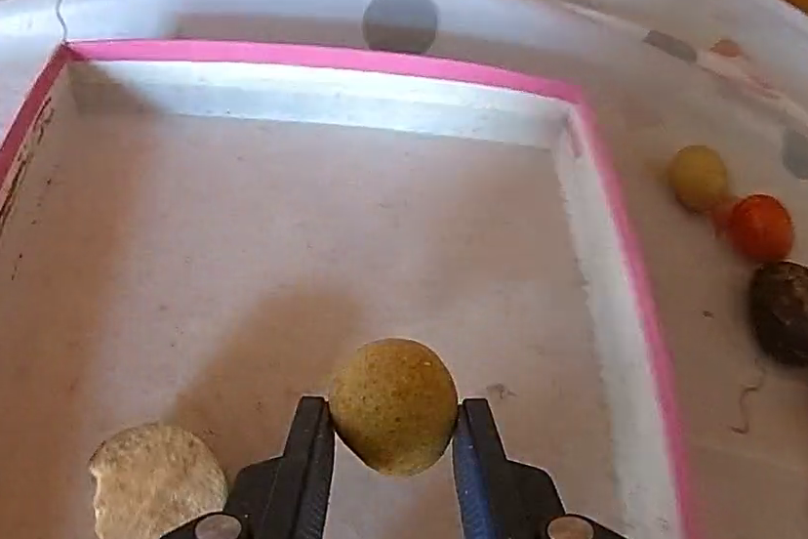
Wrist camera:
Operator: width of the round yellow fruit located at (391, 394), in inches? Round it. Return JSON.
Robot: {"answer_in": 1}
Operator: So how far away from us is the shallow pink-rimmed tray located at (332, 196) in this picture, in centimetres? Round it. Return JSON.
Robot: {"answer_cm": 19}
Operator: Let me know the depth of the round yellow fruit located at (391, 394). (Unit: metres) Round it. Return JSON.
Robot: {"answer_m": 0.11}
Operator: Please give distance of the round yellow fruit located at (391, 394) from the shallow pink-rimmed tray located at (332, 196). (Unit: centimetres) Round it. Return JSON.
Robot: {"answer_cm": 9}
